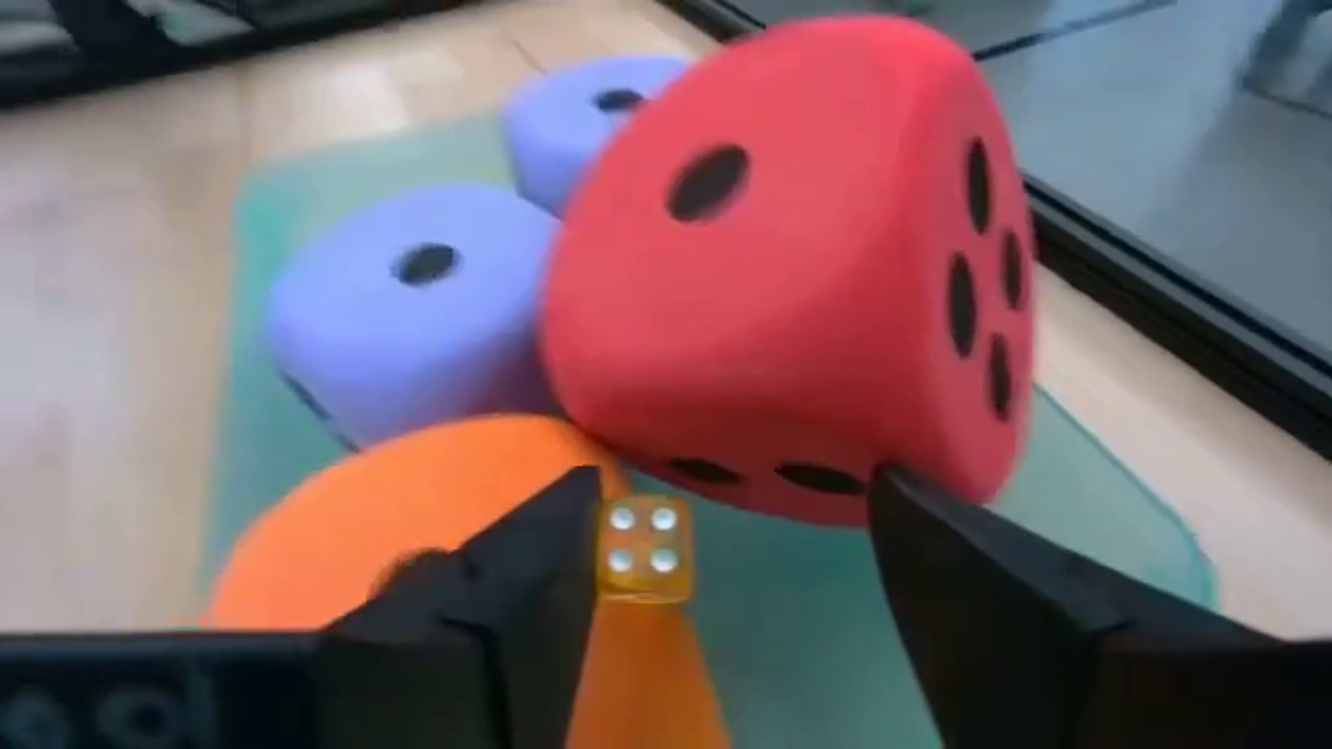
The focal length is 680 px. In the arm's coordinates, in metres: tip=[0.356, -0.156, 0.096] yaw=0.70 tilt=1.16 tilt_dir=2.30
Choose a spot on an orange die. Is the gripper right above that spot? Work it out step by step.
Orange die: pixel (356, 519)
Going straight down, the gripper lands at: (734, 715)
Gap right in the picture ≈ -0.069 m
Gap up in the picture ≈ 0.005 m
Picture right, in the arm's axes = (cos(yaw), sin(yaw)) = (cos(0.70), sin(0.70)) = (0.765, 0.644)
Picture up, in the arm's axes = (-sin(yaw), cos(yaw)) = (-0.644, 0.765)
Move = gap right · picture right + gap up · picture up = -0.069 · (0.765, 0.644) + 0.005 · (-0.644, 0.765) = (-0.056, -0.041) m
Goal = tip + move = (0.356, -0.156) + (-0.056, -0.041) = (0.300, -0.197) m
Length of the move = √((-0.056)² + (-0.041)²) = 0.069 m
Lined up (within 0.02 m)? 0.069 ≥ 0.02, so no
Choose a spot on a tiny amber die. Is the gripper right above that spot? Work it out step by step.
Tiny amber die: pixel (639, 546)
Going straight down, the gripper lands at: (734, 715)
Gap right in the picture ≈ -0.015 m
Gap up in the picture ≈ -0.013 m (measured in the arm's xy plane; from this camera angle, the point appears above the landing spot)
Picture right, in the arm's axes = (cos(yaw), sin(yaw)) = (cos(0.70), sin(0.70)) = (0.765, 0.644)
Picture up, in the arm's axes = (-sin(yaw), cos(yaw)) = (-0.644, 0.765)
Move = gap right · picture right + gap up · picture up = -0.015 · (0.765, 0.644) + (-0.013) · (-0.644, 0.765) = (-0.003, -0.020) m
Goal = tip + move = (0.356, -0.156) + (-0.003, -0.020) = (0.353, -0.176) m
Length of the move = √((-0.003)² + (-0.020)²) = 0.02022 m
Lined up (within 0.02 m)? 0.02022 ≥ 0.02, so no
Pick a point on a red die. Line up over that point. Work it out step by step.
Red die: pixel (810, 271)
Going straight down, the gripper lands at: (734, 715)
Gap right in the picture ≈ 0.013 m
Gap up in the picture ≈ 0.020 m
Picture right, in the arm's axes = (cos(yaw), sin(yaw)) = (cos(0.70), sin(0.70)) = (0.765, 0.644)
Picture up, in the arm's axes = (-sin(yaw), cos(yaw)) = (-0.644, 0.765)
Move = gap right · picture right + gap up · picture up = 0.013 · (0.765, 0.644) + 0.020 · (-0.644, 0.765) = (-0.003, 0.024) m
Goal = tip + move = (0.356, -0.156) + (-0.003, 0.024) = (0.353, -0.132) m
Length of the move = √((-0.003)² + 0.024²) = 0.024 m
Lined up already (within 0.02 m)? 0.024 ≥ 0.02, so no
